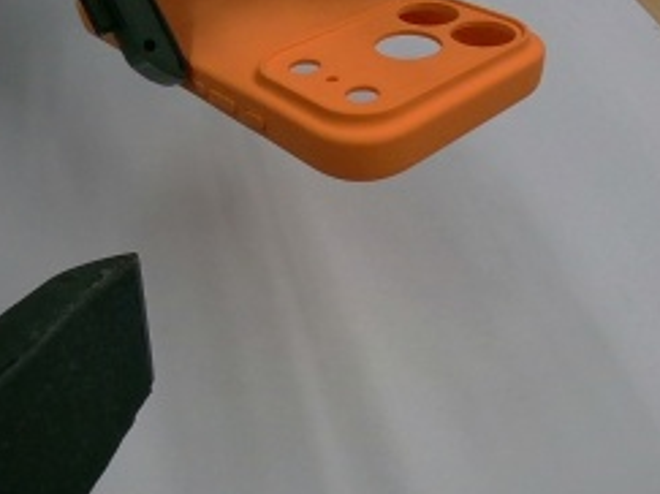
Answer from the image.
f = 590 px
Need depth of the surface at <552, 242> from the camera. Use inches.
Roughly 11.6 in.

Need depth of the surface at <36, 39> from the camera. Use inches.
Roughly 12.3 in.

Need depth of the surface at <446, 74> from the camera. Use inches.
Roughly 5.3 in.

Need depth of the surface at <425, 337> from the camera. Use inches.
Roughly 9.7 in.

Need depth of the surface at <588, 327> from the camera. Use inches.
Roughly 10.4 in.

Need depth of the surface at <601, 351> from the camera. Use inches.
Roughly 10.2 in.

